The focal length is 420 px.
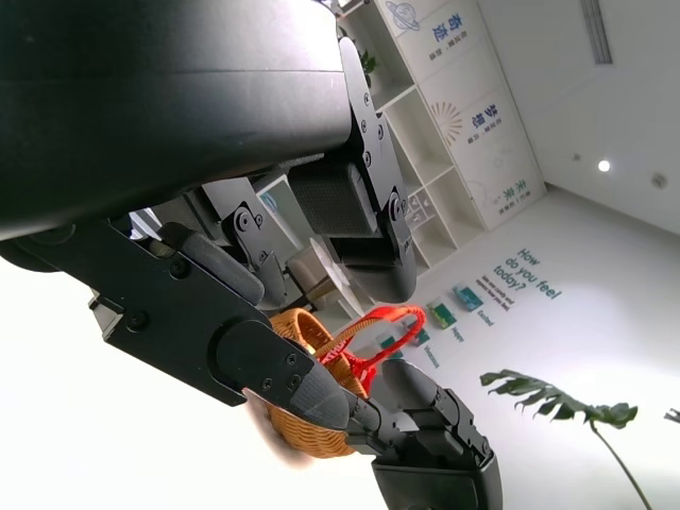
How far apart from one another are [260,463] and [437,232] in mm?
3992

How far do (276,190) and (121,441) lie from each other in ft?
11.814

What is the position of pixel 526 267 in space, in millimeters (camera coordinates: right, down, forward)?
(1561, 107, 3637)

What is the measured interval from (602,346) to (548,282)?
2.315ft

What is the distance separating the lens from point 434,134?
3.755 m

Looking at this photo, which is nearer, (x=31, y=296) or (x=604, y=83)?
(x=31, y=296)

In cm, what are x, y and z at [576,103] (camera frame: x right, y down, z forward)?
(171.4, -112.8, 310.9)

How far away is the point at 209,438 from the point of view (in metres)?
0.385

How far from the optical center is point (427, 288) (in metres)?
4.087

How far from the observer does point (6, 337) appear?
0.269 metres

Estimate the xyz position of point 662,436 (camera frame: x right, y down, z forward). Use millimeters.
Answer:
(1776, 1020, 2342)

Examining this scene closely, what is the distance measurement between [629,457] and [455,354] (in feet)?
4.325

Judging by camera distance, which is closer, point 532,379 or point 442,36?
point 532,379

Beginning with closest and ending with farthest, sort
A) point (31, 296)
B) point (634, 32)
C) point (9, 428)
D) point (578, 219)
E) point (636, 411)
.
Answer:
1. point (9, 428)
2. point (31, 296)
3. point (636, 411)
4. point (634, 32)
5. point (578, 219)

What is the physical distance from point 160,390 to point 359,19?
3.713 metres

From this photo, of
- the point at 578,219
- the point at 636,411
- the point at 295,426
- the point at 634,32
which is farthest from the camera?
the point at 578,219

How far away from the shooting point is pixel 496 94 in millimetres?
3660

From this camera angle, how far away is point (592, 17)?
254.2cm

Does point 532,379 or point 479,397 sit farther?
point 479,397

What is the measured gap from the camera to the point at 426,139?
12.855 feet

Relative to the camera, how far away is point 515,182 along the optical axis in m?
4.055

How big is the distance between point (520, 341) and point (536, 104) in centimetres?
196.4

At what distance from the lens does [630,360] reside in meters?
2.690
